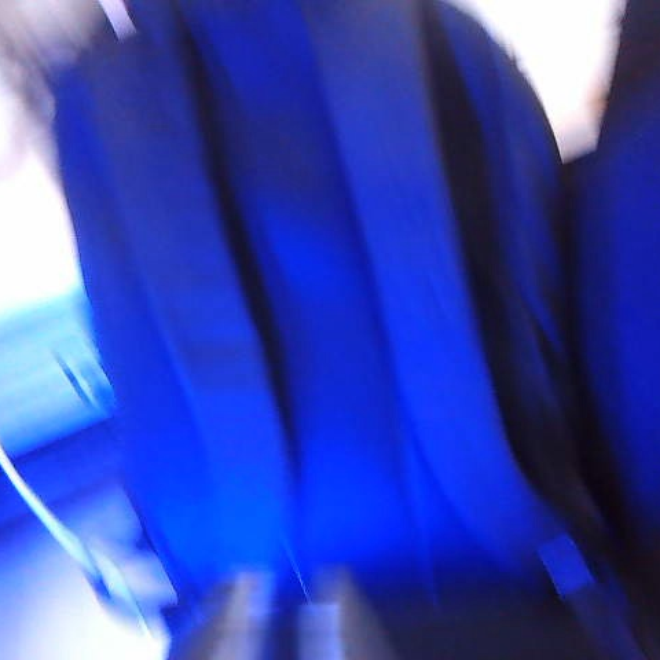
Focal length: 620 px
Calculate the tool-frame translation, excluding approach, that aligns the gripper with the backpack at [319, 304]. The gripper should go 0.018 meters left and 0.108 meters down.
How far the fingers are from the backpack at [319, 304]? About 0.297 meters straight-line.
